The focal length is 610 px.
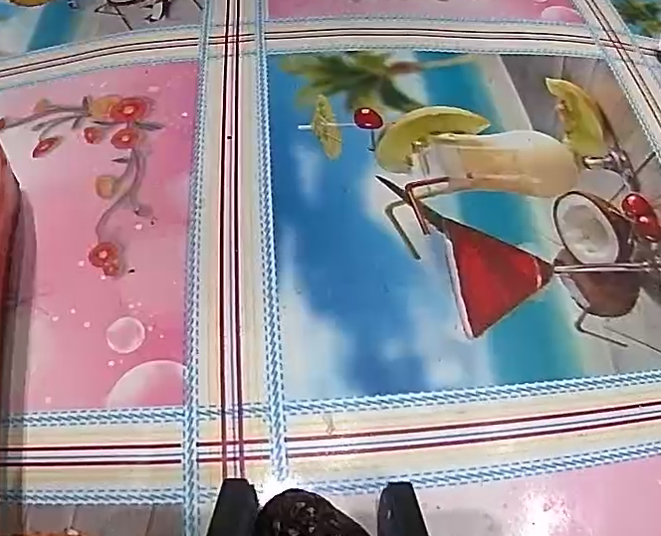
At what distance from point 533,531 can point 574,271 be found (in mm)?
71

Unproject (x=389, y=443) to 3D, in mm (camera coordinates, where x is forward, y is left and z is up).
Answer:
(132, -13, -39)

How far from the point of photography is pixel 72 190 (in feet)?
0.553

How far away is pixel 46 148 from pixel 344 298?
0.353ft

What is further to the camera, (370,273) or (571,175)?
(571,175)

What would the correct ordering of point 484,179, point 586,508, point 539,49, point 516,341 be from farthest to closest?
1. point 539,49
2. point 484,179
3. point 516,341
4. point 586,508

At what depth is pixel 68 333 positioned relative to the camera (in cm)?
14.4

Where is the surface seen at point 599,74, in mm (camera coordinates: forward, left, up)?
(205, -99, 74)

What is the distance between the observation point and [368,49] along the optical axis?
204mm

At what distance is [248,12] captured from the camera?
0.707 feet

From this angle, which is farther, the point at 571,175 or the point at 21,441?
the point at 571,175

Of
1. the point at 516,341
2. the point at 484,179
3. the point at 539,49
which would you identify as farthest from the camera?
the point at 539,49

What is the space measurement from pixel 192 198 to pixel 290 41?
0.248 feet

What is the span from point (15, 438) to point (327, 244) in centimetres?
9.3

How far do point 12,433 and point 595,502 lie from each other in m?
0.139

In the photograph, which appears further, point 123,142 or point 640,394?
point 123,142

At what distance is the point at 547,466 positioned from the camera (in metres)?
0.129

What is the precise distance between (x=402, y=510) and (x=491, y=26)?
183mm

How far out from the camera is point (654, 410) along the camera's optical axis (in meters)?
0.137

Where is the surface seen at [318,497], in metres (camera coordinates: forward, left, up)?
(0.116, 0.002, -0.046)

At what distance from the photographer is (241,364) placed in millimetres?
141

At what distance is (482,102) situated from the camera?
191 mm

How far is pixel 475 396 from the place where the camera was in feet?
0.454
